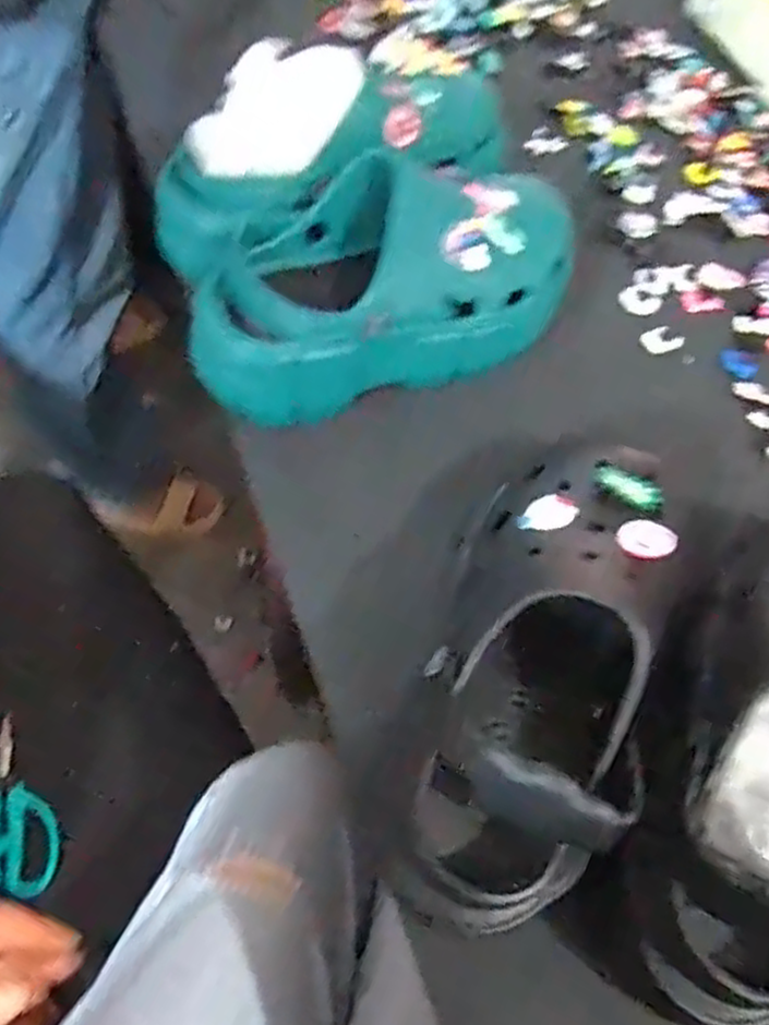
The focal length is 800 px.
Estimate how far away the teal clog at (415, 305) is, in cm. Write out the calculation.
Edges: (217, 403), (561, 195)
Actual span ≈ 26.0 cm
Span in pixels = √((561 - 217)² + (403 - 195)²) = 402 px
Distance = focal length · actual span / span in pixels = 800 · 26.0 / 402 = 51.7 cm
